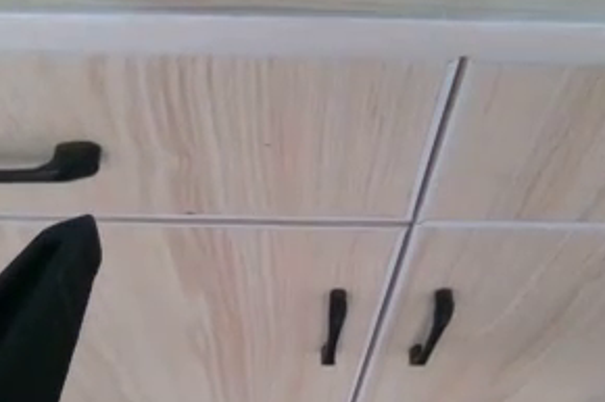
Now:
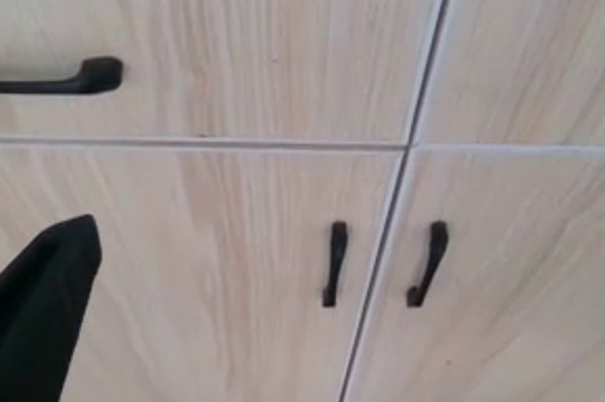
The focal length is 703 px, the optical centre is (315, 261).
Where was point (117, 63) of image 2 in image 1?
[95, 147]
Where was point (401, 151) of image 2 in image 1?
[405, 226]
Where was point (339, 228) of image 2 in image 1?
[337, 294]
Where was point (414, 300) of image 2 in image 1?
[417, 359]
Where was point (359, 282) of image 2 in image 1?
[360, 341]
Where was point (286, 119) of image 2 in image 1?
[280, 198]
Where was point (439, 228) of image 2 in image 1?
[444, 294]
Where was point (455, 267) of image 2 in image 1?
[462, 329]
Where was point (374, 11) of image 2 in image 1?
[375, 99]
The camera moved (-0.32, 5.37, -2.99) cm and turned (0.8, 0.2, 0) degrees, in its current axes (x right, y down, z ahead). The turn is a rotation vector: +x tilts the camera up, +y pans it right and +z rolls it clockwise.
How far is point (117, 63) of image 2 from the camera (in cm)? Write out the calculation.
In image 1: (95, 147)
Lens distortion: small
Without the rotation = (95, 147) rotated by (-0.8, -0.2, 0) degrees = (93, 157)
Parallax in y = 157 - 63 = 94 px
Pixels from centre = 157 - 261 = -104 px
Depth = (focal length × move down - pixels from centre × move ahead) / parallax = (703 × 5.37 - (-104) × (-2.99)) / 94 = (3775.11 - 310.96) / 94 = 3464.15 / 94 = 36.9 cm
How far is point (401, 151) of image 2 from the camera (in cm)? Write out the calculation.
In image 1: (405, 226)
Lens distortion: small
Without the rotation = (405, 226) rotated by (-0.8, -0.2, 0) degrees = (402, 236)
Parallax in y = 236 - 151 = 85 px
Pixels from centre = 236 - 261 = -25 px
Depth = (focal length × move down - pixels from centre × move ahead) / parallax = (703 × 5.37 - (-25) × (-2.99)) / 85 = (3775.11 - 74.75) / 85 = 3700.36 / 85 = 43.5 cm
